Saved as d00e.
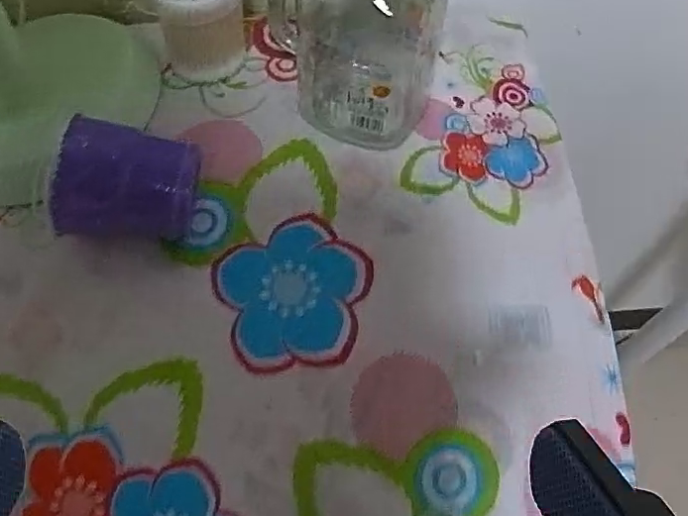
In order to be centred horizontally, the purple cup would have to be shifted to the right.
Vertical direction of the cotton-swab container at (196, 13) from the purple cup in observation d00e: up
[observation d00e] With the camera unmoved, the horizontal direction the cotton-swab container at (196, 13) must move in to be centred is right.
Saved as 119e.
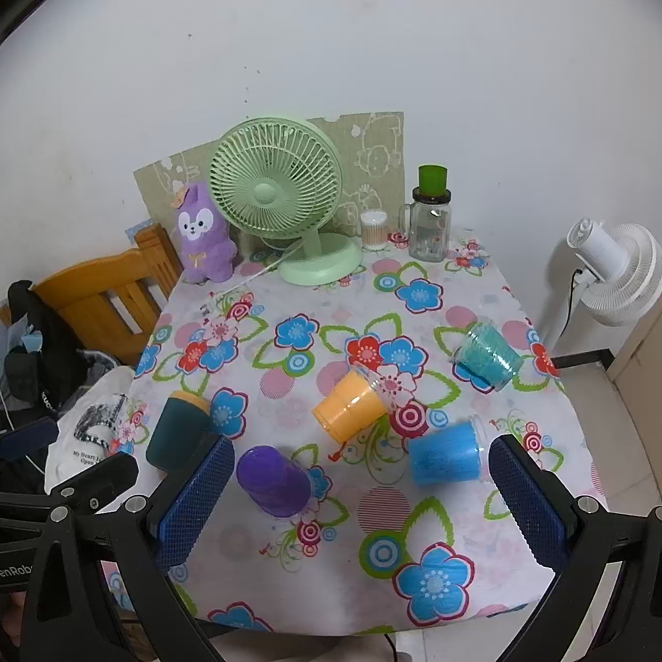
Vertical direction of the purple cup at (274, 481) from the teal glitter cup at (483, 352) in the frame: down
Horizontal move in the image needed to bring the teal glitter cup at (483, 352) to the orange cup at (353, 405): left.
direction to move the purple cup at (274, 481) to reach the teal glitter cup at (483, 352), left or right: right
